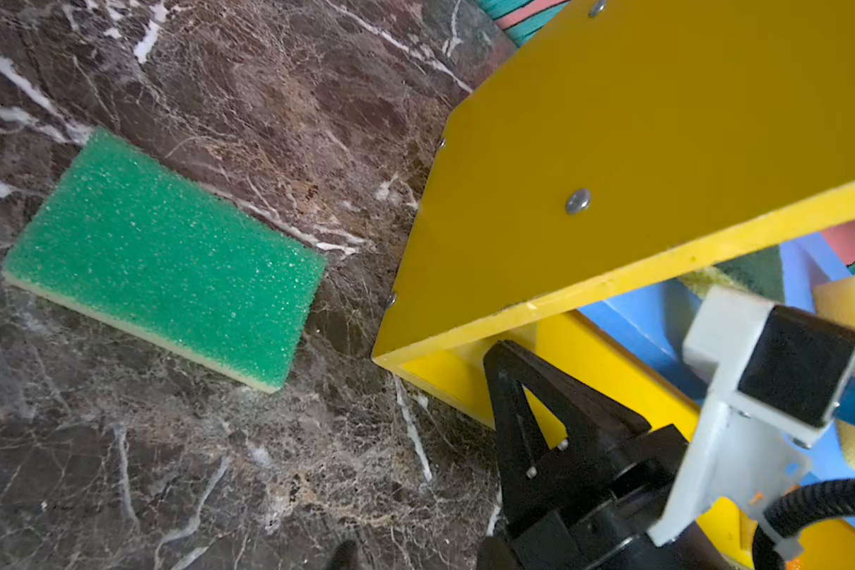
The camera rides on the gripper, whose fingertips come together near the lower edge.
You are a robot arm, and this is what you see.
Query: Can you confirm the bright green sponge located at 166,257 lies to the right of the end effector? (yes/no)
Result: No.
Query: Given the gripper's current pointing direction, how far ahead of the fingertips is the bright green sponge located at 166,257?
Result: About 130 mm along the axis.
